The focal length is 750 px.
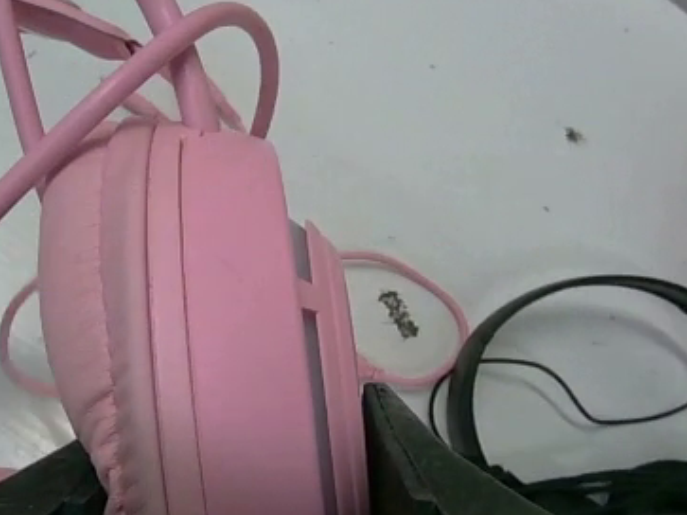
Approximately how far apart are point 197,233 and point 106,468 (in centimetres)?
3.4

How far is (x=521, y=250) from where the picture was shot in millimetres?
428

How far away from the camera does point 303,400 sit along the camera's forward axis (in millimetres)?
99

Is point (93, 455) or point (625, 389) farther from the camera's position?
point (625, 389)

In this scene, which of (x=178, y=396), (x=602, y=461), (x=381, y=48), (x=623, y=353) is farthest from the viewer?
(x=381, y=48)

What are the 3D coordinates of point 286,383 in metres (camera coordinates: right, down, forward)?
(-0.008, 0.017, 0.099)

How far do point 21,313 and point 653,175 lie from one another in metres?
0.38

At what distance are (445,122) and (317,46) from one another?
0.285ft

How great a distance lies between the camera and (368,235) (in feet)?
1.33

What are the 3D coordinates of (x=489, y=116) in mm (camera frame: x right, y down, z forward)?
(86, -83, 454)

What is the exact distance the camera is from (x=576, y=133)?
46.7 centimetres

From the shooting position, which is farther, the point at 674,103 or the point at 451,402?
the point at 674,103

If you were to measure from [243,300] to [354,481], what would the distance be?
0.03 meters

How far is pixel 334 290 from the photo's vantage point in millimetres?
120

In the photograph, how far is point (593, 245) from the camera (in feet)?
1.45

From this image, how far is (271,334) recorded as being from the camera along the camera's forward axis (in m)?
0.10

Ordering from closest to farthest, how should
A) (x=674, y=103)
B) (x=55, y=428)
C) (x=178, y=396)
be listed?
(x=178, y=396), (x=55, y=428), (x=674, y=103)

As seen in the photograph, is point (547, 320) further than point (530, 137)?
No

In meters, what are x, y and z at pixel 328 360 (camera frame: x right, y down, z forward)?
(-0.002, 0.016, 0.113)

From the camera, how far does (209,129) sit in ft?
0.38

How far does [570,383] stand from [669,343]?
2.75 inches

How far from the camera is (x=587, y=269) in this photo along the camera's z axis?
1.427 ft

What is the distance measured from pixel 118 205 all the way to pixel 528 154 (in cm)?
38.0
